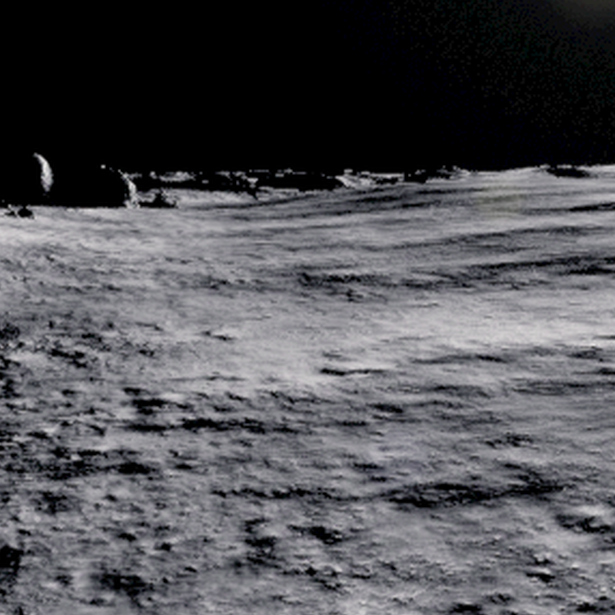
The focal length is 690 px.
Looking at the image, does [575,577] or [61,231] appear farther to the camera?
[61,231]

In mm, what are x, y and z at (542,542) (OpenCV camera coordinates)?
(3004, 3031, 8353)

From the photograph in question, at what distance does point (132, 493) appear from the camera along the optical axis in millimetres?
12696

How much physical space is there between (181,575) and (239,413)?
7.04 meters

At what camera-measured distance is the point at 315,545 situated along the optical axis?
955 cm

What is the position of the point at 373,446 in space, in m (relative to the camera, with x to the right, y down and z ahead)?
(1.29, 2.63, 12.96)

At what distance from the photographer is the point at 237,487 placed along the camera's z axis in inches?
478

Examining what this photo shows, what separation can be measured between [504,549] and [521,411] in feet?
18.4

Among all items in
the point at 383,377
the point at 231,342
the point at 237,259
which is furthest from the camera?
the point at 237,259

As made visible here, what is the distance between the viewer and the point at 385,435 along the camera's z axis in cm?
1346

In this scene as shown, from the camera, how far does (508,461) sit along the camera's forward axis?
1116 centimetres

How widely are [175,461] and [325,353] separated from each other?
8308 millimetres

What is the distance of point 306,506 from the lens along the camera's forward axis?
10850mm

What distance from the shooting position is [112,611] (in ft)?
29.2

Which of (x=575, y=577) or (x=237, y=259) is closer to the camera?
(x=575, y=577)

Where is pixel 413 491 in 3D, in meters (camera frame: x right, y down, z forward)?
(1.70, 2.90, 10.66)

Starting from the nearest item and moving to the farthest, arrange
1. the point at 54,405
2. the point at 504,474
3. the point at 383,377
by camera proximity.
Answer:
the point at 504,474
the point at 383,377
the point at 54,405

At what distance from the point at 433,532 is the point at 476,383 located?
7.29 meters

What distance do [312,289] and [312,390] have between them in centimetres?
1730

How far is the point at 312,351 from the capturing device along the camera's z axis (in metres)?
22.1

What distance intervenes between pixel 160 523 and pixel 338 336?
13380 millimetres

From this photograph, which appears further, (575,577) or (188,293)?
(188,293)

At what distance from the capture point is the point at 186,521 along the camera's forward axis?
11127mm
